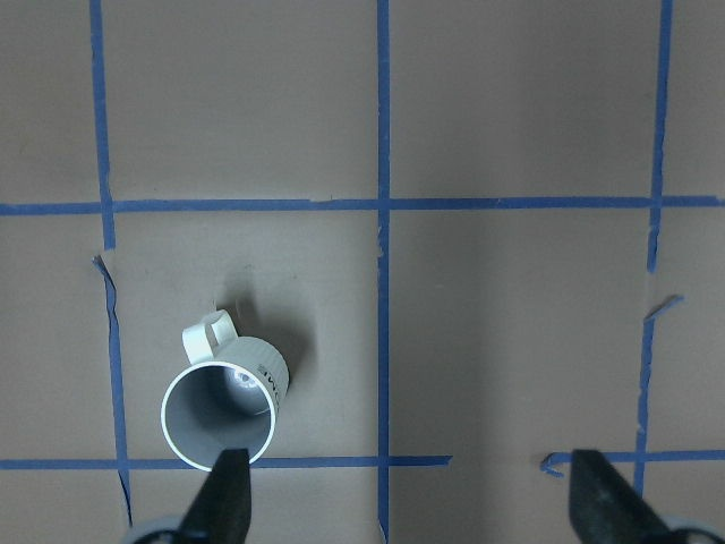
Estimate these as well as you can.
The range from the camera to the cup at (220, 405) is forty-five centimetres.
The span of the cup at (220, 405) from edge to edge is eight centimetres.
